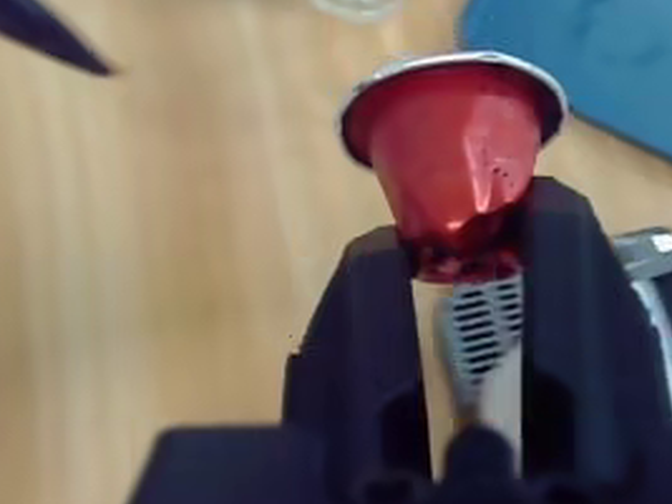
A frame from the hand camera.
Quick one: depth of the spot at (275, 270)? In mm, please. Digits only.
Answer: 434
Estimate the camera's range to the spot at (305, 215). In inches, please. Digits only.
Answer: 17.6
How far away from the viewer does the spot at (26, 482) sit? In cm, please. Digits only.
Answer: 38.6
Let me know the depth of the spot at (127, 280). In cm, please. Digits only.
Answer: 42.7
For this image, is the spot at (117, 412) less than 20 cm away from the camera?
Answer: No
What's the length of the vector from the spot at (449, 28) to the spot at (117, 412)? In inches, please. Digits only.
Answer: 12.4
